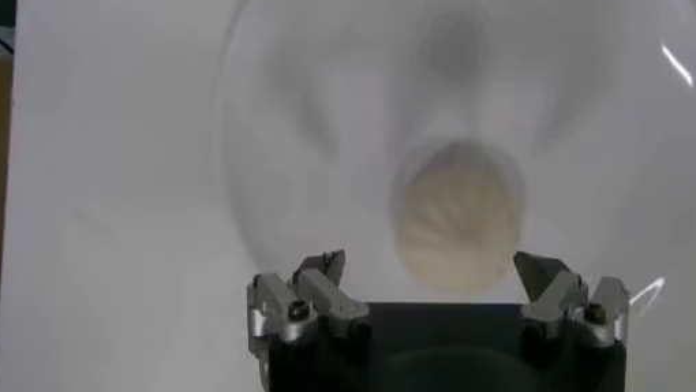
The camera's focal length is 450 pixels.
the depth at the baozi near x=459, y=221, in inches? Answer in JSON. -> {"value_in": 11.7}
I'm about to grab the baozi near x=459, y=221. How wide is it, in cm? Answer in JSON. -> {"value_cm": 9.1}
